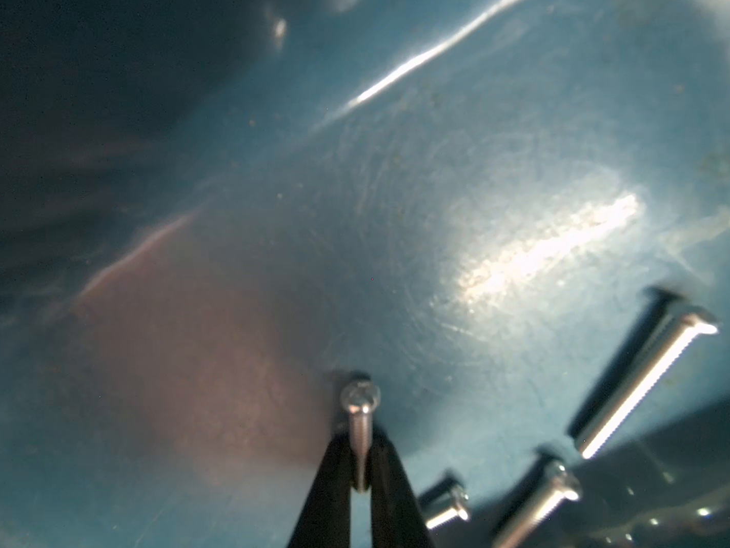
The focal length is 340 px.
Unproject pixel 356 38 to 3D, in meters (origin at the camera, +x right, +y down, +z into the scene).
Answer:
(-0.002, -0.040, 0.061)

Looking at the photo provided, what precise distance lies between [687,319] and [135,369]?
133 mm

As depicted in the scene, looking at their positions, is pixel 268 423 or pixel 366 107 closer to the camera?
pixel 366 107

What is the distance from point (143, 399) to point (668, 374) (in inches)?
5.21

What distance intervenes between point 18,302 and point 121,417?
3.6 centimetres

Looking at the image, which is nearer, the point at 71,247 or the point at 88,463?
the point at 71,247

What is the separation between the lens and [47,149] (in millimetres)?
68

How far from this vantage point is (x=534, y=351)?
8.4cm

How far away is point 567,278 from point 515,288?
0.037 feet

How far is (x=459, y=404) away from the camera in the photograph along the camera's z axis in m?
0.090

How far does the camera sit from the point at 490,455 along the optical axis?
0.096 meters

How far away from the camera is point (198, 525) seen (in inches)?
4.19

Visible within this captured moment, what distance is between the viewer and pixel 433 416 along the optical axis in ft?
0.300

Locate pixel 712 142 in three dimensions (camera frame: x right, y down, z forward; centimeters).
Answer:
(6.8, -2.4, 6.8)

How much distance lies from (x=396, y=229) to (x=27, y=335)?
0.093 meters

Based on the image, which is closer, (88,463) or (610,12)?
(610,12)

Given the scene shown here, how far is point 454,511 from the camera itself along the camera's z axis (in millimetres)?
99

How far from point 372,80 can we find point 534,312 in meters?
0.059

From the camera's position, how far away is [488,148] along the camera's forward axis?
68mm

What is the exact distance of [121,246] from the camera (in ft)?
0.246

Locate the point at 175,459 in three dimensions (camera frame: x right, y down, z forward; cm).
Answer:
(-5.4, 4.9, 9.7)
